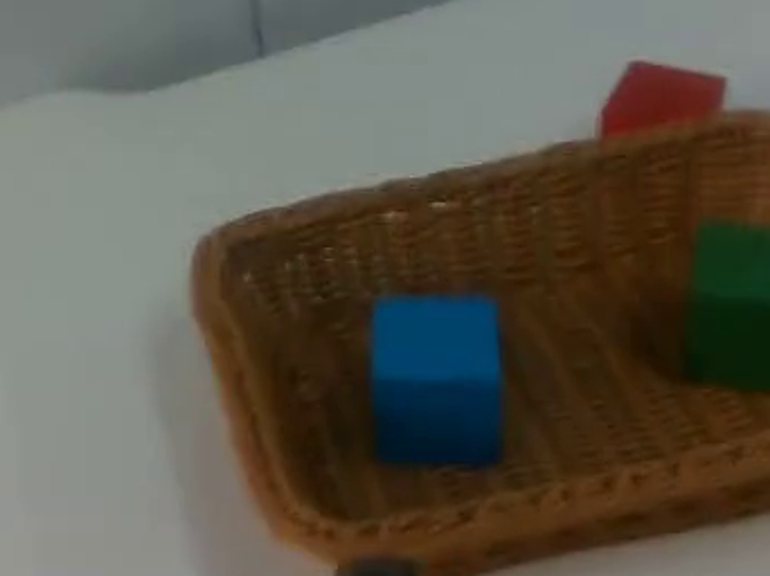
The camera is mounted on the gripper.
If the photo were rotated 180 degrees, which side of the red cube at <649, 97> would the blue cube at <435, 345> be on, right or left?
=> right
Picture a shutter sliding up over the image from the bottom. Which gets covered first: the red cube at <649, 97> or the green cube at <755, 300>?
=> the green cube
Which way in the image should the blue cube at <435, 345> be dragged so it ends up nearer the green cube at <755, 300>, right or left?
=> right
